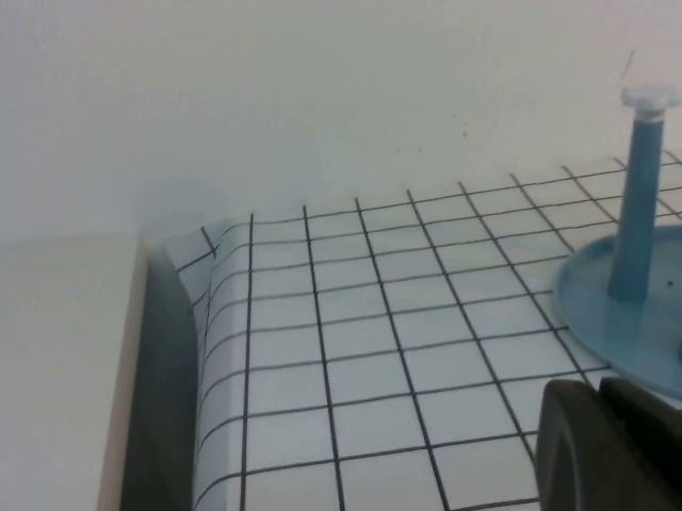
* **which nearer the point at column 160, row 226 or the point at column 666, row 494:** the point at column 666, row 494
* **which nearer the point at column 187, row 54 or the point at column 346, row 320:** the point at column 346, row 320
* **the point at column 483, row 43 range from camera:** 55.1 cm
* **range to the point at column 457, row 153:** 60.2 cm
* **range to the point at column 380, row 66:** 55.0 cm
